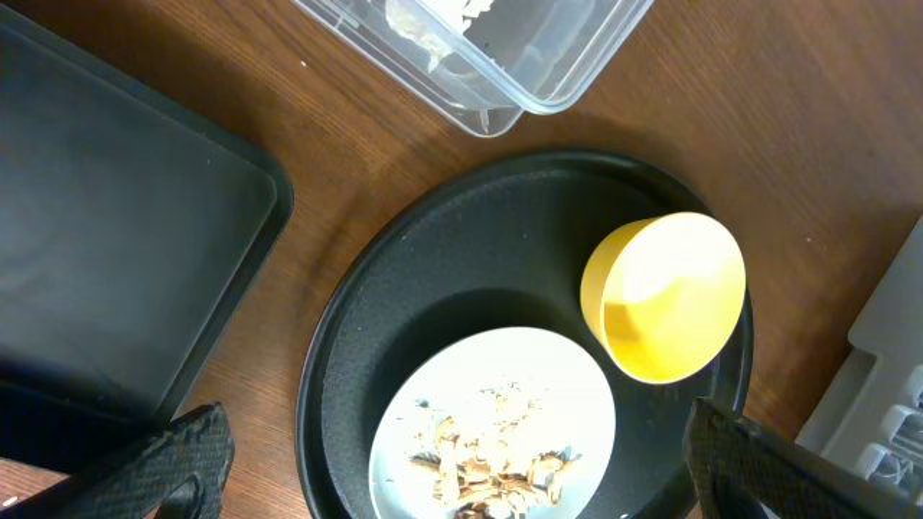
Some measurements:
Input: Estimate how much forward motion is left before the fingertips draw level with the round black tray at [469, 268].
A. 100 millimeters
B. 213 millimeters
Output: B. 213 millimeters
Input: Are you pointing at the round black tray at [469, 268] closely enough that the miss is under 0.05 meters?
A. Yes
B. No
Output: B. No
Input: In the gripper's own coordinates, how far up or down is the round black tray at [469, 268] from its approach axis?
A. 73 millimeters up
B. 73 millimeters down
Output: B. 73 millimeters down
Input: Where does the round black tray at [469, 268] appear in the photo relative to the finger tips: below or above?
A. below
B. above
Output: B. above
